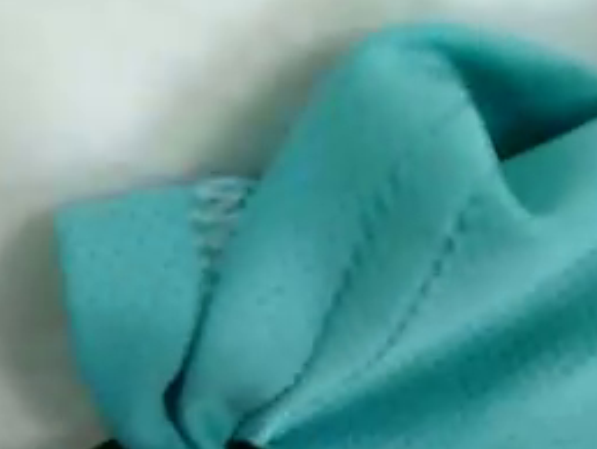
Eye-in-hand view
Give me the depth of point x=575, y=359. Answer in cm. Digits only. 14.3
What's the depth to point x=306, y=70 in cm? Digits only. 13.7
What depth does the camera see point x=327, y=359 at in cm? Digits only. 13.6
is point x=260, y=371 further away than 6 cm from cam yes
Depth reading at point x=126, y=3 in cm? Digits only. 12.9
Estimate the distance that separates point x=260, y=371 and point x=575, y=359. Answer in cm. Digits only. 4.3
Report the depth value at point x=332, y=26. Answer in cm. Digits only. 13.5
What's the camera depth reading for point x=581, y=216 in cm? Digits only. 13.3
